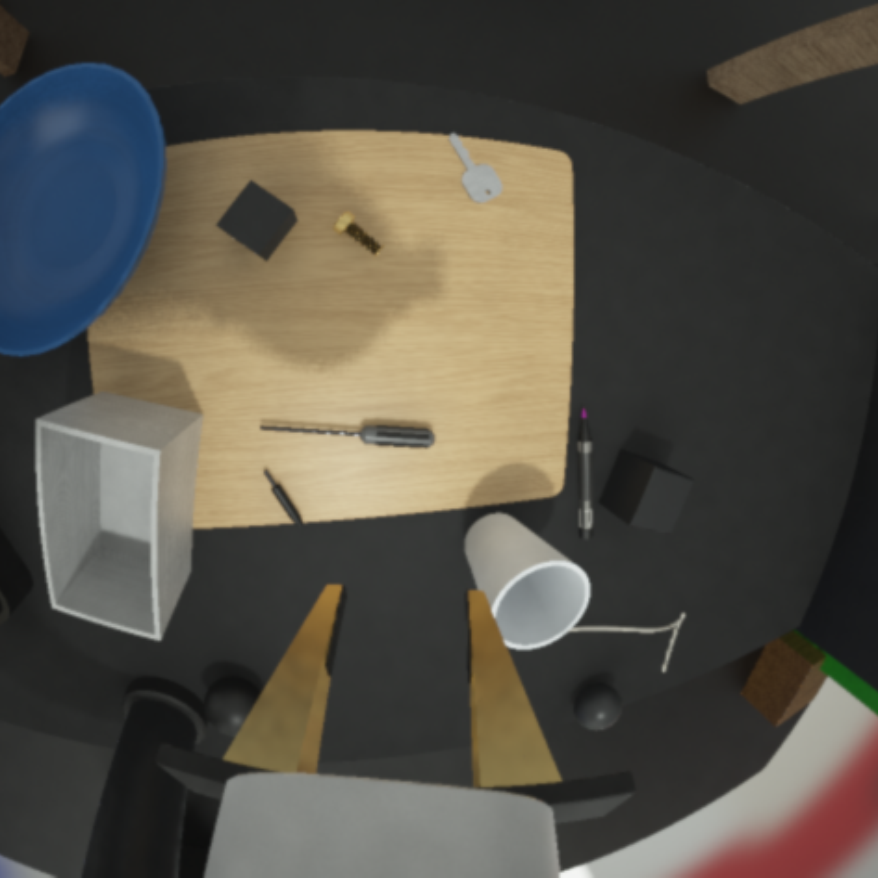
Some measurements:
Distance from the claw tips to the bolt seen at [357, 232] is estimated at 0.221 metres.
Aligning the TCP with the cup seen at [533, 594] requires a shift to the right.
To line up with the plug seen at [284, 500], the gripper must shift left.
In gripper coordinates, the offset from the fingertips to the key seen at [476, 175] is 0.034 metres to the right, 0.135 metres up and 0.232 metres forward.
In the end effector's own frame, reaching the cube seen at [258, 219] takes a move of 0.095 metres to the left, 0.112 metres up and 0.161 metres forward.
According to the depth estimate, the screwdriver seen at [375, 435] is 0.297 metres from the camera.
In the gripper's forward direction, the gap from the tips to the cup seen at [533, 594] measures 0.124 metres.
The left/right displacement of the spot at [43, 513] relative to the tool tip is 0.221 metres to the left.
